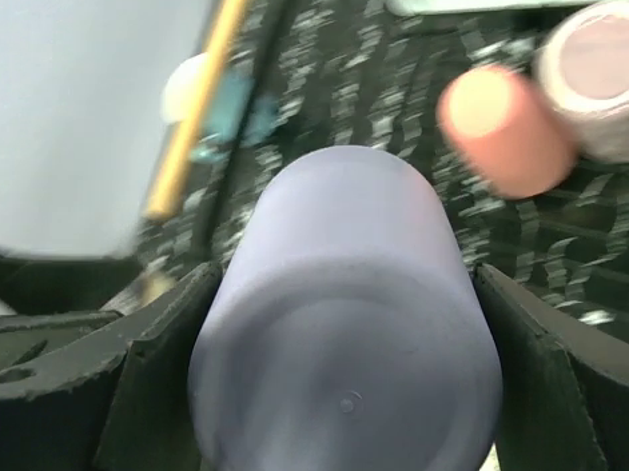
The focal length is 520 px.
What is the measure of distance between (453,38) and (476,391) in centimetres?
49.0

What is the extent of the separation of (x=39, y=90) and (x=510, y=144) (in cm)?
63.3

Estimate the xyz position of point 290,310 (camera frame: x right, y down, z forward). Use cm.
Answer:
(-0.4, 1.3, 9.5)

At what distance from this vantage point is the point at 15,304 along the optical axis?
33.2cm

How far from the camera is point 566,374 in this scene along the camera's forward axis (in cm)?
8.4

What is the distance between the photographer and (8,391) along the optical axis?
2.62 inches

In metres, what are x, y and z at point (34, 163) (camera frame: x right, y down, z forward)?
(-0.375, -0.098, 0.725)

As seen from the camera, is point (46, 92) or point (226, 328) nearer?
point (226, 328)

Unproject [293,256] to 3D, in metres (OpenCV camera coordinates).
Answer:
(-0.004, 0.004, 0.095)

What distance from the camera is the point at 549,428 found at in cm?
9.2

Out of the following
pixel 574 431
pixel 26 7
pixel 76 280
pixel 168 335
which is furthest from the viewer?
pixel 26 7

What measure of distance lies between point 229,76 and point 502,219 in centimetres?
34.0

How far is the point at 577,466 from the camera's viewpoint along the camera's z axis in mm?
81

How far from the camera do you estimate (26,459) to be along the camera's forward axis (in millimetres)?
65

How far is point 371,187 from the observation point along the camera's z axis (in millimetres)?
128

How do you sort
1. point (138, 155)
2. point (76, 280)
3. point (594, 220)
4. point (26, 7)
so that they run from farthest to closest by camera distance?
point (138, 155), point (26, 7), point (594, 220), point (76, 280)

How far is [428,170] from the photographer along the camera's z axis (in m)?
0.502

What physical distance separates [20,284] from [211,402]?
0.917 feet

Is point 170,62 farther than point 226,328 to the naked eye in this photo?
Yes

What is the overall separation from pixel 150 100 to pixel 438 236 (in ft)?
2.560

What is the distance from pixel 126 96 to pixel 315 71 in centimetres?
31.8

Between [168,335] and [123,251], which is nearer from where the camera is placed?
[168,335]

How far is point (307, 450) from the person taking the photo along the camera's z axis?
0.328 feet
